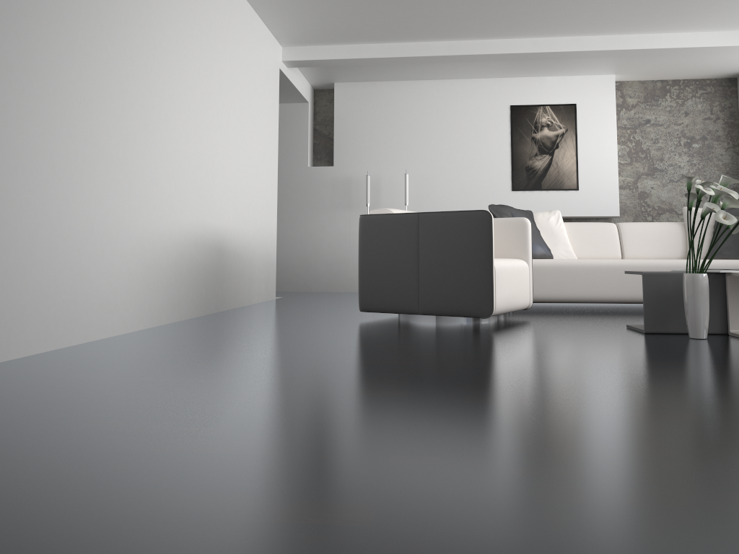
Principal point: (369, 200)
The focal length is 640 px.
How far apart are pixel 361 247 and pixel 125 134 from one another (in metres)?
1.56

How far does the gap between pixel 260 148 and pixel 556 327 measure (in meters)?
3.10

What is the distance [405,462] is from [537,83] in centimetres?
675

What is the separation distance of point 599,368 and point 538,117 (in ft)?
18.0

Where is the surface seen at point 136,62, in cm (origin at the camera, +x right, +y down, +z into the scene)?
(-122, -73, 333)

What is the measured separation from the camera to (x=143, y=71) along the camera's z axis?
11.2 feet

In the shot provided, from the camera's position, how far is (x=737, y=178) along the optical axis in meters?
7.30

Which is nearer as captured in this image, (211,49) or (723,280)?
(723,280)

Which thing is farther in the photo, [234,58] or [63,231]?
[234,58]

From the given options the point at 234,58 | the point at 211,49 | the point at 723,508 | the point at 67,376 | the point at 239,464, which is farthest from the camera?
the point at 234,58

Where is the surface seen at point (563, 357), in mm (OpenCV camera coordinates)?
(749, 604, 2449)

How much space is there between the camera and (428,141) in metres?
7.46

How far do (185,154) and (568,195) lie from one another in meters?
4.73

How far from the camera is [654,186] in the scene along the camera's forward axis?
7392mm

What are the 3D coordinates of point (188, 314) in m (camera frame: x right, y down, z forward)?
(-1.14, 0.72, 3.99)

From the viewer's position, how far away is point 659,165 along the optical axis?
7.41 metres

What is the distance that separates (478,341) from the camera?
9.58 feet

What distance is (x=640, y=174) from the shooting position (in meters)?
7.43

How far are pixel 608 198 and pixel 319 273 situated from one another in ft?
11.2

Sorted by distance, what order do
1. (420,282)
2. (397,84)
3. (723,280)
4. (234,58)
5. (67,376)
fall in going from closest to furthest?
(67,376)
(723,280)
(420,282)
(234,58)
(397,84)

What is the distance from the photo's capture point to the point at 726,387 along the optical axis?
74.1 inches

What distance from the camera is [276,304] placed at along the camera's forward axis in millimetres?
5372

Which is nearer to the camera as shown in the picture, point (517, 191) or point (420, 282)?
point (420, 282)
